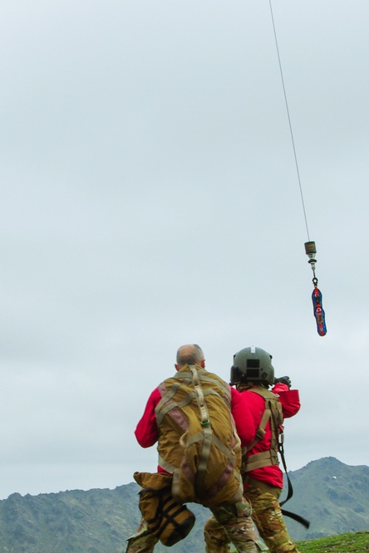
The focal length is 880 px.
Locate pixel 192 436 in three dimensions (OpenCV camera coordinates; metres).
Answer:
(0.14, 2.84, 15.28)

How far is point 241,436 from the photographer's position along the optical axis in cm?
1713

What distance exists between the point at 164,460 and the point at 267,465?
2.51 meters

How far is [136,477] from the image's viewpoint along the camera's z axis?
16157 mm

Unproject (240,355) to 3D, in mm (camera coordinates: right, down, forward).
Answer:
(1160, 1677, 18111)

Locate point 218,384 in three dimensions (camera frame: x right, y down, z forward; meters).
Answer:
(0.62, 2.03, 16.07)

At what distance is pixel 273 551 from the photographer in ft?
55.1

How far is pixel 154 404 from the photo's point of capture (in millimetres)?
15874

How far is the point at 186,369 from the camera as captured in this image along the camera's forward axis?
1614 centimetres

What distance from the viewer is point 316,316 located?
18.7 meters

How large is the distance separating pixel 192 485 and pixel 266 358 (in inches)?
148

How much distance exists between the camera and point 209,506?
15.6 m

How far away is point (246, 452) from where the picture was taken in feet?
55.9

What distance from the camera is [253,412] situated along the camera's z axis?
17.3 metres
